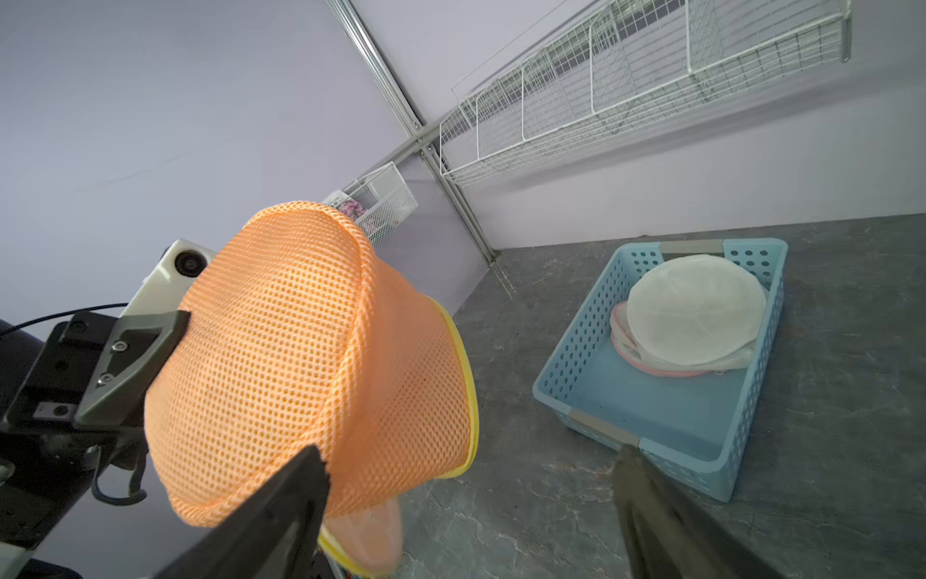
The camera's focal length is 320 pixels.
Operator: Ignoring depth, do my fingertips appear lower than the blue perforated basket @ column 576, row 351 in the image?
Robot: yes
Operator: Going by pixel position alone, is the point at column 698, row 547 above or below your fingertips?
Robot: below
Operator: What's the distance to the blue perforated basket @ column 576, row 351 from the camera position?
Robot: 0.480 meters
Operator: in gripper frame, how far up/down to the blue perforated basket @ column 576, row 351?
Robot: 0.212 meters down
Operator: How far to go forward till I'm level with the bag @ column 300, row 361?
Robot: 0.053 meters
